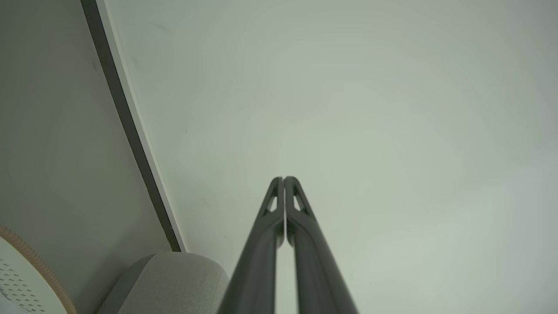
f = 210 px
Checking point (142,200) against point (242,44), the farther from the camera turns out to be point (142,200).
The distance from the camera to point (343,194) exceeds that to point (160,46) by 8in.
In this image, the depth of point (433,244) is roughly 33in.
The depth of point (459,17) is 19in.
The Euclidean distance from point (160,46) to point (242,44) measures 8in.
The distance from the camera to point (130,86) is 23in.
